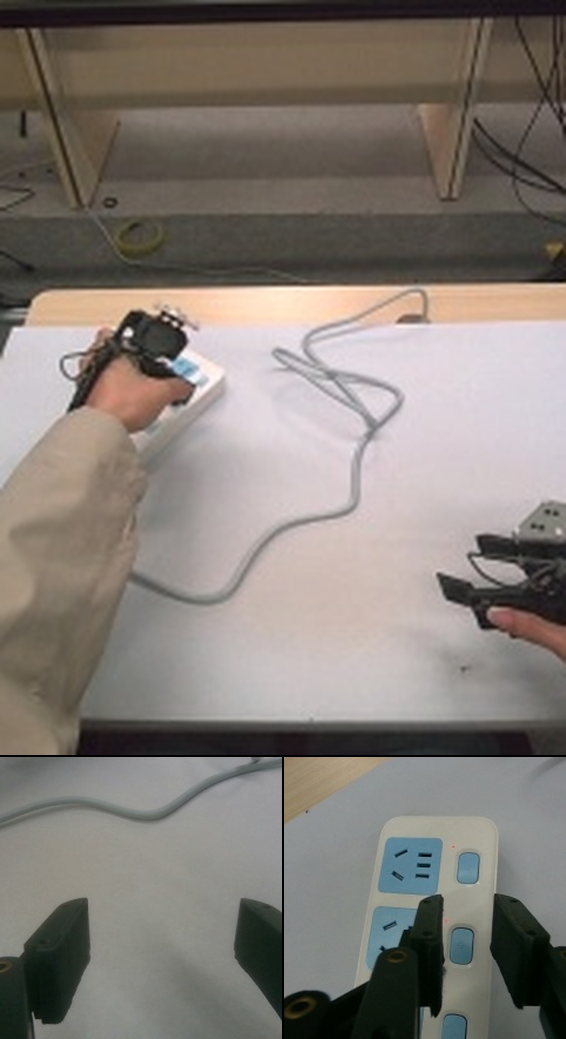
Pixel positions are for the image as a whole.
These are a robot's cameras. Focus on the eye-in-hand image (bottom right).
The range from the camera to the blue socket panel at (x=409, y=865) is 14.6 cm.
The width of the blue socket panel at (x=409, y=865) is 3.4 cm.
